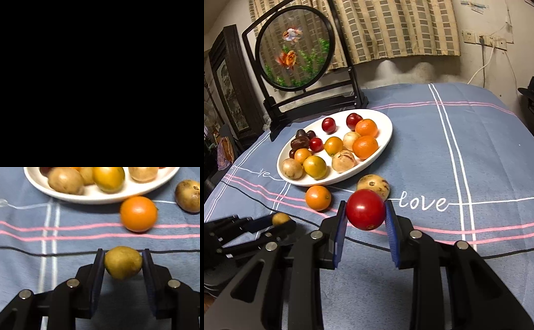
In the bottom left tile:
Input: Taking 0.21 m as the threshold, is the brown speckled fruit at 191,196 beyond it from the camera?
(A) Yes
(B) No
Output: B
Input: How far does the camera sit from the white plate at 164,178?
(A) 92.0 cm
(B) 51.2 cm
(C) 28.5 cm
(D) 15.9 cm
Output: D
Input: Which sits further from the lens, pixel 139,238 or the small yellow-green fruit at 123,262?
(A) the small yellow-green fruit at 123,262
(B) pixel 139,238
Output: B
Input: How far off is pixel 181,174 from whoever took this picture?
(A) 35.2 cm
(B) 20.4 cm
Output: B
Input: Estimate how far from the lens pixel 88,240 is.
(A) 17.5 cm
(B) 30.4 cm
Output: A
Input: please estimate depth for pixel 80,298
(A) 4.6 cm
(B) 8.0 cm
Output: B
